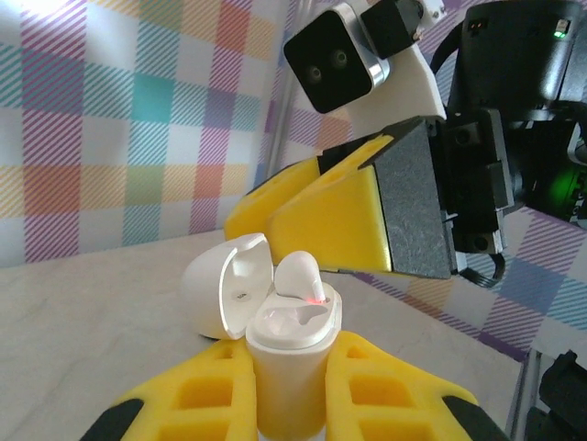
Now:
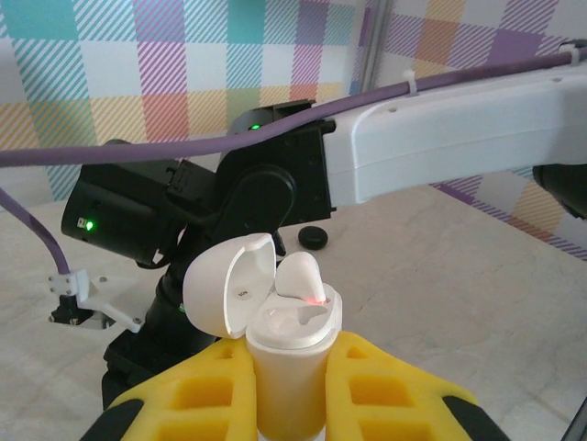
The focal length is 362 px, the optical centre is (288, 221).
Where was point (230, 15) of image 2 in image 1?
[135, 94]
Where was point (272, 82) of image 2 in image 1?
[178, 160]
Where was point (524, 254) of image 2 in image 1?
[420, 332]
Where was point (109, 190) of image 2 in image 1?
moved
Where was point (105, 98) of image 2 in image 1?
out of view
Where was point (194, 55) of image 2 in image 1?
[92, 129]
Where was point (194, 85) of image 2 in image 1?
[90, 159]
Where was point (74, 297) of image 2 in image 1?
moved
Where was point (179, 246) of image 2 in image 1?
moved
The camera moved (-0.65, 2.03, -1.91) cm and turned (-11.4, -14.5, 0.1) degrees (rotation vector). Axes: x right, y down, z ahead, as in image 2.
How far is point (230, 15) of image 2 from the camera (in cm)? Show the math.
Match in image 1: (135, 94)
Lens distortion: small
With the camera's turn undone = (135, 94) rotated by (11.4, 14.5, -0.1) degrees = (226, 19)
Parallax in x = 226 - 230 = -4 px, too small to triangulate
Depth ≈ 68.7 cm
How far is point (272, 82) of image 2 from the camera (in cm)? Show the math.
Match in image 1: (178, 160)
Lens distortion: small
With the camera's turn undone = (178, 160) rotated by (11.4, 14.5, -0.1) degrees = (270, 87)
Parallax in y = 87 - 82 = 5 px, too small to triangulate
Depth ≈ 81.9 cm
